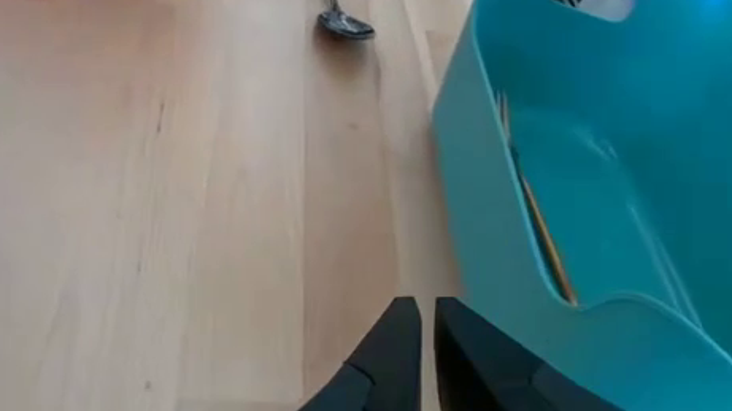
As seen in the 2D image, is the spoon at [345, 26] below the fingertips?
no

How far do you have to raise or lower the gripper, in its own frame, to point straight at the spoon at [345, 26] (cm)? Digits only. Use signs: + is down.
-6.8

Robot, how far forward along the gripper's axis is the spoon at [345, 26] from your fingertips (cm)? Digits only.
28.0

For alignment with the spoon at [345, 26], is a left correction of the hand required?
yes

